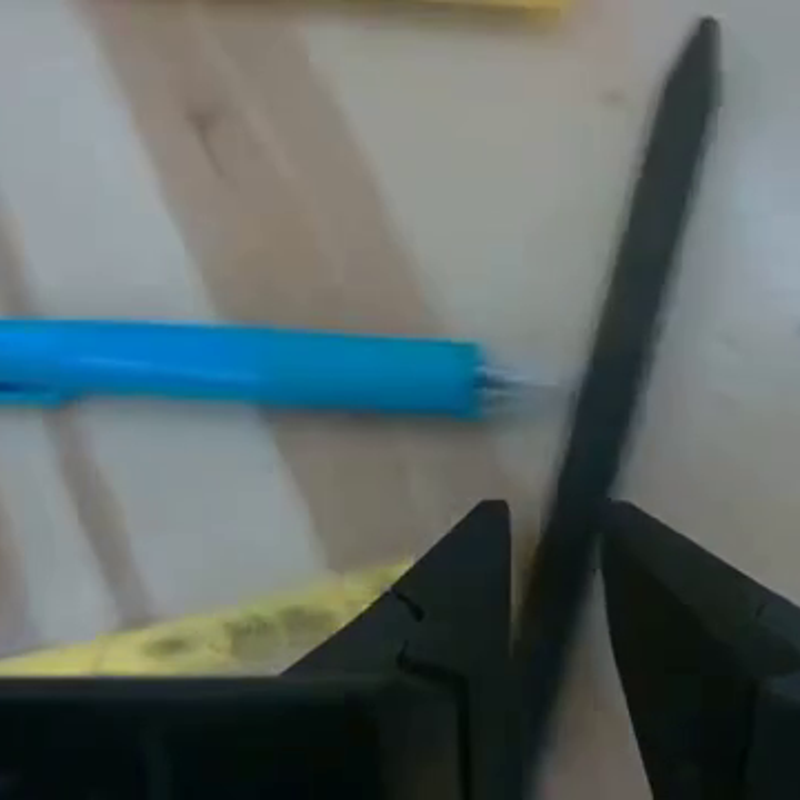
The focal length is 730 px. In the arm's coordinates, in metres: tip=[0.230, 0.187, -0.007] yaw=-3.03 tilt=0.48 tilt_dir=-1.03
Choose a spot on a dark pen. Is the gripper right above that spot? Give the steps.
Dark pen: at (632, 292)
Going straight down, the gripper lands at: (566, 524)
Error right in the picture: about 0.010 m
Error up in the picture: about 0.039 m
Picture right, in the arm's axes = (cos(yaw), sin(yaw)) = (cos(-3.03), sin(-3.03)) = (-0.994, -0.111)
Picture up, in the arm's axes = (-sin(yaw), cos(yaw)) = (0.111, -0.994)
Move = error right * picture right + error up * picture up = 0.010 * (-0.994, -0.111) + 0.039 * (0.111, -0.994) = (-0.006, -0.040) m
Goal = tip + move = (0.230, 0.187) + (-0.006, -0.040) = (0.224, 0.147) m
Distance to move = sqrt((-0.006)^2 + (-0.040)^2) = 0.040 m
Lined up (within 0.02 m)? 0.040 >= 0.02, so no
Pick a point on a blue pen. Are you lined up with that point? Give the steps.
Blue pen: at (174, 365)
Going straight down, the gripper lands at: (566, 524)
Error right in the picture: about -0.068 m
Error up in the picture: about 0.027 m
Picture right, in the arm's axes = (cos(yaw), sin(yaw)) = (cos(-3.03), sin(-3.03)) = (-0.994, -0.111)
Picture up, in the arm's axes = (-sin(yaw), cos(yaw)) = (0.111, -0.994)
Move = error right * picture right + error up * picture up = -0.068 * (-0.994, -0.111) + 0.027 * (0.111, -0.994) = (0.071, -0.019) m
Goal = tip + move = (0.230, 0.187) + (0.071, -0.019) = (0.301, 0.168) m
Distance to move = sqrt(0.071^2 + (-0.019)^2) = 0.073 m
Lined up (within 0.02 m)? 0.073 >= 0.02, so no
